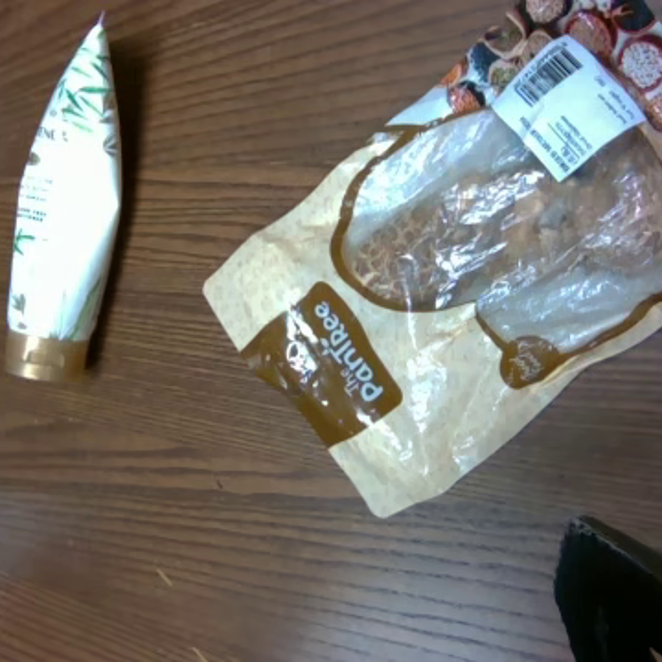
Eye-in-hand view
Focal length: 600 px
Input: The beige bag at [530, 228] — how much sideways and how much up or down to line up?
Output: right: 0.108 metres, then up: 0.007 metres
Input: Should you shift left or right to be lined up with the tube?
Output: left
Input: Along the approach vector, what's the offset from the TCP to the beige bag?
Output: about 0.167 metres
